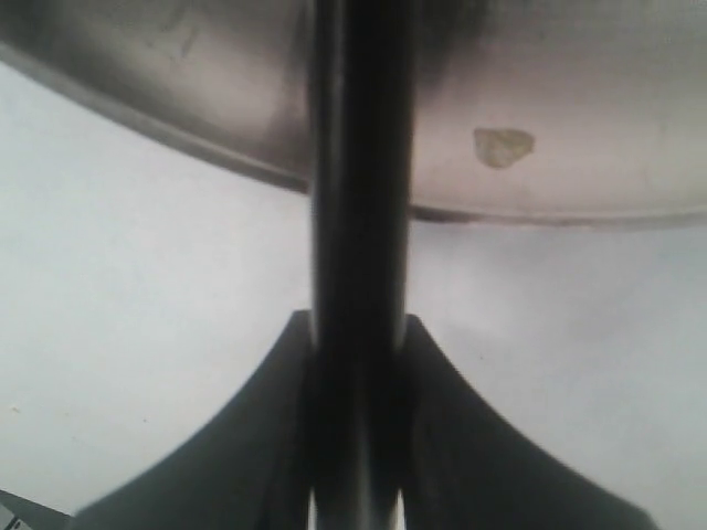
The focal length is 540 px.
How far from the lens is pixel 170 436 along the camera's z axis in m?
0.19

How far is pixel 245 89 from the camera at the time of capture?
0.352 feet

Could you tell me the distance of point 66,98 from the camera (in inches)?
4.55

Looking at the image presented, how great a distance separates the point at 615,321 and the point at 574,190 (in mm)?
44

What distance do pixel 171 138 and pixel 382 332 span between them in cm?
6.2

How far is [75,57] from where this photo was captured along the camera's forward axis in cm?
10.6

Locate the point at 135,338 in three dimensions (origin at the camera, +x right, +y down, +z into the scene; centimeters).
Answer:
(-6.3, 2.9, 15.8)

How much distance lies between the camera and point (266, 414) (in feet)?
0.27

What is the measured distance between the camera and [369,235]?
0.307 feet

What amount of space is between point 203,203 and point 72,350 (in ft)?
0.24

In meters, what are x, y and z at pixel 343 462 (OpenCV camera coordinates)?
(-0.002, 0.042, 0.102)

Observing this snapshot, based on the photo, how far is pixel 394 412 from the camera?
102mm

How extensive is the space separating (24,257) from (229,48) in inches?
3.30

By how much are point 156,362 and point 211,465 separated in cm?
10.4

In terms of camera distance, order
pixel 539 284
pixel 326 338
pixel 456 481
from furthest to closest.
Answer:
pixel 539 284
pixel 326 338
pixel 456 481

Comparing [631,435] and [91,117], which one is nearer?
[91,117]

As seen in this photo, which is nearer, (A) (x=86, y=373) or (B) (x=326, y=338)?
(B) (x=326, y=338)

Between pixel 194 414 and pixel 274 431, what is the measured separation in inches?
4.50

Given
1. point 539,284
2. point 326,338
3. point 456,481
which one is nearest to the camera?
point 456,481

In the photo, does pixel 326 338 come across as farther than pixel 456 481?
Yes

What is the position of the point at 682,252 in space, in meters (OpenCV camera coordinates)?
(0.076, 0.003, 0.127)

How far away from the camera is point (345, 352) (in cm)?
9.8

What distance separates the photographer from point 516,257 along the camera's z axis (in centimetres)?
13.2
